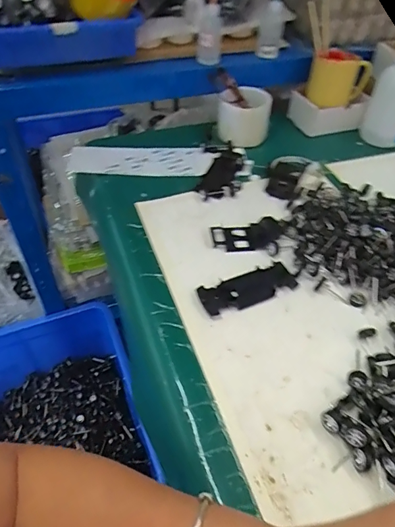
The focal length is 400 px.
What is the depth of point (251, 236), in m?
0.545
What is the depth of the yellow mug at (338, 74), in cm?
74.3
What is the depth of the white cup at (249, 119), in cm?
71.4
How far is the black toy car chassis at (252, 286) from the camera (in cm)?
49.3
